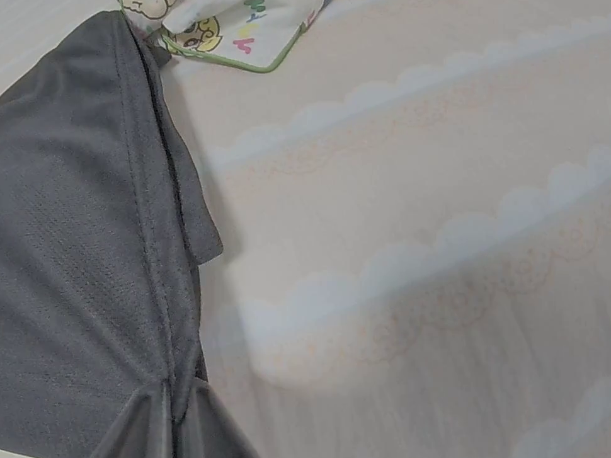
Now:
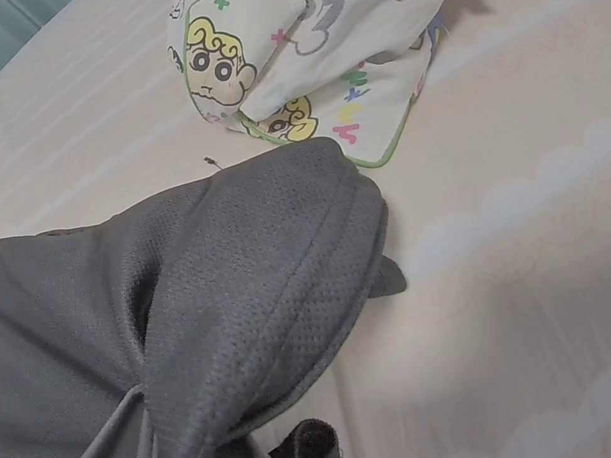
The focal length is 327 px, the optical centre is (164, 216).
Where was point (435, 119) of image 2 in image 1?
[319, 42]
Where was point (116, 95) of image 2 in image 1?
[56, 25]
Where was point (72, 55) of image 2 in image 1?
out of view
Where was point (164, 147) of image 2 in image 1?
hidden
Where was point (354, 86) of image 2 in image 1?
[255, 12]
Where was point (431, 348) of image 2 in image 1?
[296, 191]
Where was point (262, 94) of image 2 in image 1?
[181, 11]
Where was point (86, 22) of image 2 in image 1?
out of view
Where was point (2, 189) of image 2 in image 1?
out of view
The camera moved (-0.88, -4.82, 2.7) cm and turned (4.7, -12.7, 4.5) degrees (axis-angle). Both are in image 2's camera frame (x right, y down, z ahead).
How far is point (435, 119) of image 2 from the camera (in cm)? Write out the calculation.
In image 1: (319, 42)
Lens distortion: too large to triangulate
Estimated depth ≈ 11.7 cm
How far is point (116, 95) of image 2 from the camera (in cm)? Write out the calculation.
In image 1: (56, 25)
Lens distortion: too large to triangulate
Estimated depth ≈ 31.9 cm
